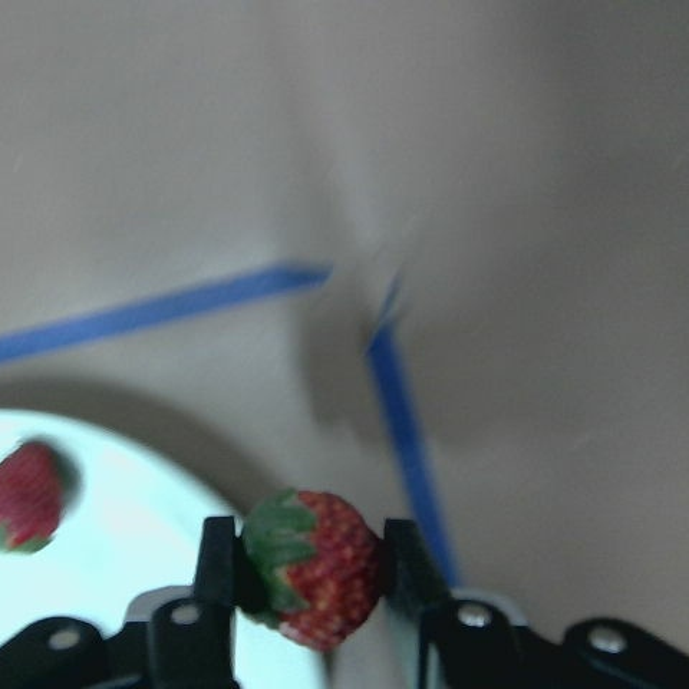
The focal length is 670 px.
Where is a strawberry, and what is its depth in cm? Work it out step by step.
Pixel: (313, 551)
Edges: (310, 491), (310, 648)
Apparent span = 648 − 491 = 157 px
Real span ≈ 3.3 cm
Distance = focal length × real span / apparent span = 670 × 3.3 / 157 = 14.1 cm
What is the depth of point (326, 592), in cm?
13.8
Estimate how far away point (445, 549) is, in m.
0.222
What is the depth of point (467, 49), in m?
0.189
